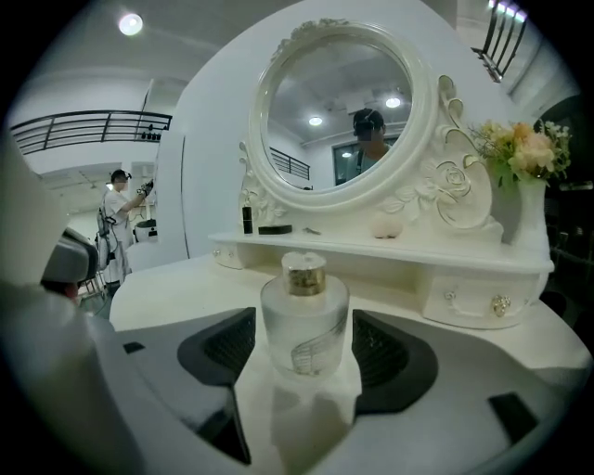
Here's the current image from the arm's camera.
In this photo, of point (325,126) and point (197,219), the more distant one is point (325,126).
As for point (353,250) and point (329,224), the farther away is point (329,224).
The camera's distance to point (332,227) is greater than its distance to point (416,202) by 10 centimeters.
